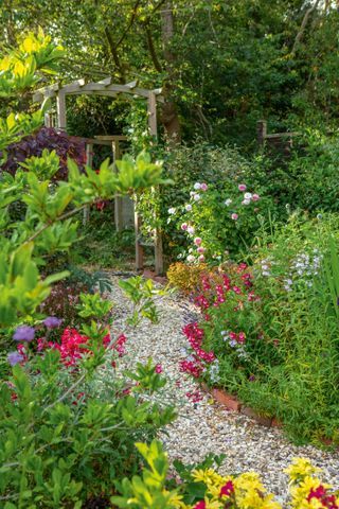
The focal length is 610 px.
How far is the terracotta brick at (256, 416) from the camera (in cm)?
341.0
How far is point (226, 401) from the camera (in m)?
3.62
